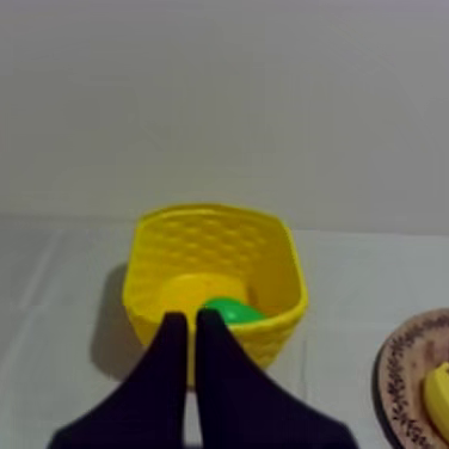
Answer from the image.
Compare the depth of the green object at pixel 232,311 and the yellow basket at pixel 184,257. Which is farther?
yellow basket
